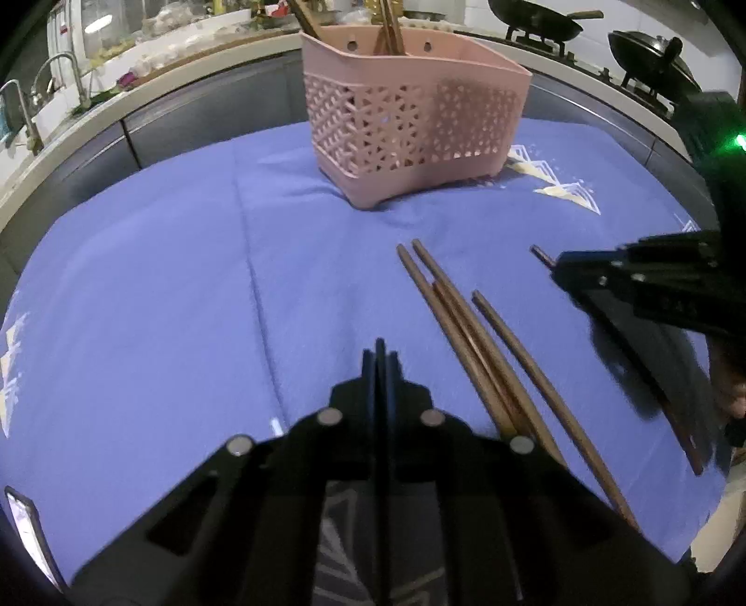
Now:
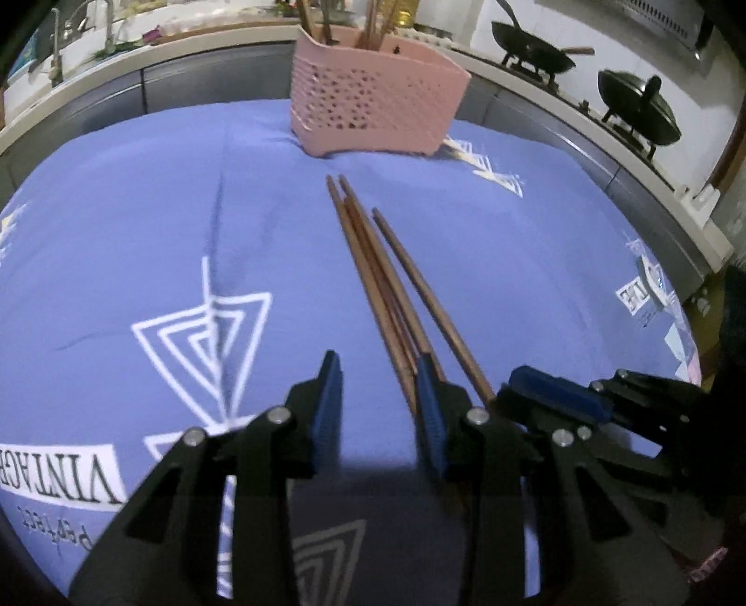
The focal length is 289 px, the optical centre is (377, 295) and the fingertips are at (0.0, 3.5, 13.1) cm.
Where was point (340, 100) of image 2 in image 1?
[389, 131]
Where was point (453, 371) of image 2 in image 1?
[583, 475]
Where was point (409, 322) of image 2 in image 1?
[544, 445]
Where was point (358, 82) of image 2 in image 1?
[405, 103]
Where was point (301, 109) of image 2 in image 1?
[334, 148]
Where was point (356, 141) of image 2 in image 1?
[414, 180]
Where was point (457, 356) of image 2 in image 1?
[583, 456]
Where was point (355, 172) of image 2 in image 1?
[425, 226]
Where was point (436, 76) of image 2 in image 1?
[494, 79]
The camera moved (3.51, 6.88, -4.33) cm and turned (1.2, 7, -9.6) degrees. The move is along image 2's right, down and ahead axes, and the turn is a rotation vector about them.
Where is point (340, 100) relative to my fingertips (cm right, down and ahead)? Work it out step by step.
Same point in image 1: (389, 131)
Lens distortion: too large to triangulate
Estimated depth ≈ 19.8 cm
Right of the camera ≈ -3.1 cm
Down from the camera ≈ -16.2 cm
From the fingertips = (right, down, depth) - fingertips = (-3.1, -16.2, 19.8) - (0.0, 3.5, 13.1) = (-3.1, -19.7, 6.7) cm
Is that point where the fingertips would close? no
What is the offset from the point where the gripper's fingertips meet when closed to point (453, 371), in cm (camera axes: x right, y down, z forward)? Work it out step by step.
Same point in image 1: (583, 475)
Lens distortion: too large to triangulate
Estimated depth ≈ 15.0 cm
Right of the camera ≈ 4.2 cm
Down from the camera ≈ 4.1 cm
From the fingertips = (right, down, depth) - fingertips = (4.2, 4.1, 15.0) - (0.0, 3.5, 13.1) = (4.2, 0.6, 1.9) cm
Is that point where the fingertips would close? no
